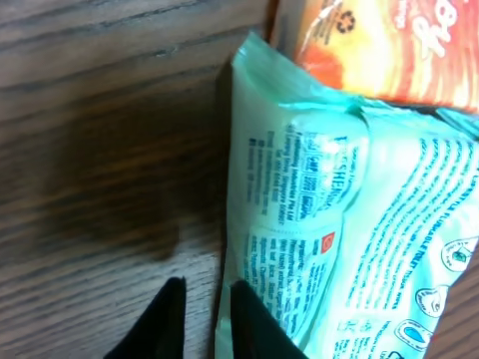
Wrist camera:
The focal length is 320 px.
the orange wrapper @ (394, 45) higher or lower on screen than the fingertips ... higher
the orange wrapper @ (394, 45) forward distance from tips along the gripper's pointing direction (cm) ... 1.7
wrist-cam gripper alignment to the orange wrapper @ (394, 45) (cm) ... right: 4.6 and up: 6.8
